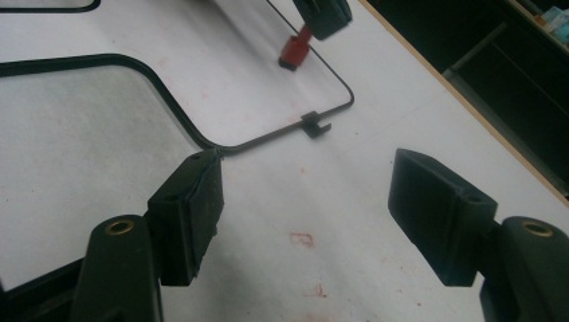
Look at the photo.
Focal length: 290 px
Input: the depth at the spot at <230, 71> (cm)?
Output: 20.2
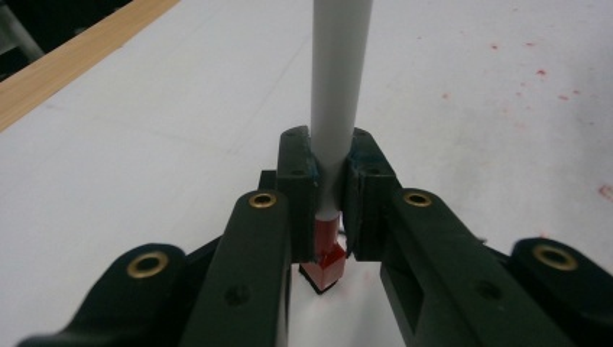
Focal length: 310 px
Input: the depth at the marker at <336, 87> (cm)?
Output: 7.4
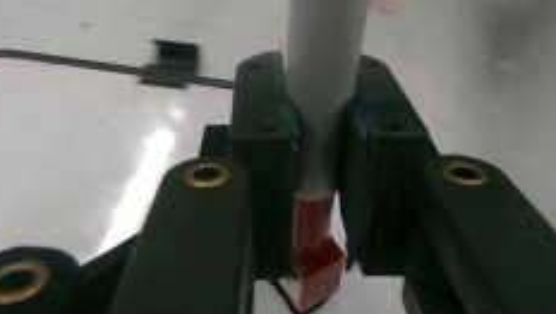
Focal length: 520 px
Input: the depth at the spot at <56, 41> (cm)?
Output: 18.8
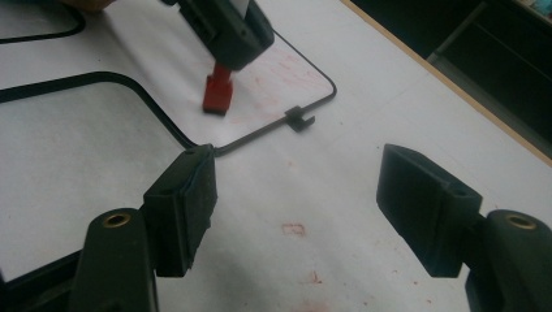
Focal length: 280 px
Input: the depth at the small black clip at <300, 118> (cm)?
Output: 21.3
